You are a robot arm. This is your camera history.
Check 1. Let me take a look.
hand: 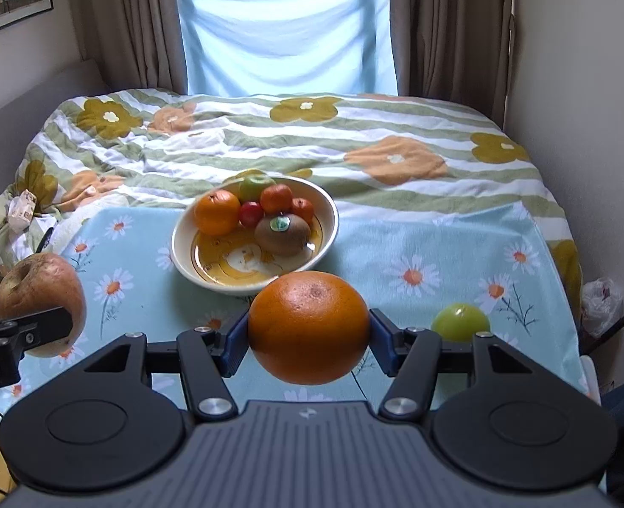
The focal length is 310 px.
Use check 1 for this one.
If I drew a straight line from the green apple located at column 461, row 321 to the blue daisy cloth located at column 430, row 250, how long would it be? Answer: About 13.5 centimetres.
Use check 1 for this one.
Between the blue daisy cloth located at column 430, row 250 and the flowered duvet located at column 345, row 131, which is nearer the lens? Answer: The blue daisy cloth.
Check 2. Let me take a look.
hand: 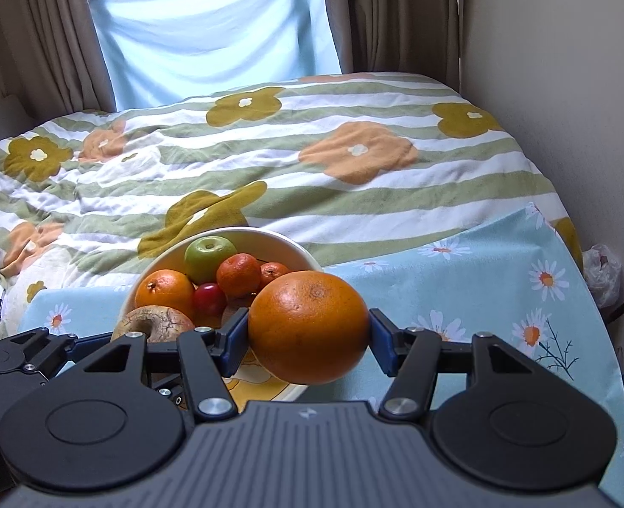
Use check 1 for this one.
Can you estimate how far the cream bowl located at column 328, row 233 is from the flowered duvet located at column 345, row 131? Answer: About 73.4 centimetres.
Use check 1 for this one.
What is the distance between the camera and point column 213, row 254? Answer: About 36.8 centimetres.
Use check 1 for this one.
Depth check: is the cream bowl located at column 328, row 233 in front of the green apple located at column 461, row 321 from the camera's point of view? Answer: No.
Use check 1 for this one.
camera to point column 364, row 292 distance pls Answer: About 32.5 centimetres.
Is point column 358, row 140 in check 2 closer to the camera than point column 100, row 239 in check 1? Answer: No.
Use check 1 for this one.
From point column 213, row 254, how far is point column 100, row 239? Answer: About 21.5 centimetres.
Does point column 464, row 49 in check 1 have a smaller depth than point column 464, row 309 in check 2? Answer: No.
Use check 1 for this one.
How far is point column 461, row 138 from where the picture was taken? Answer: About 93.4 centimetres.
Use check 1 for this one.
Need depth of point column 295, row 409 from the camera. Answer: About 5.8 centimetres.
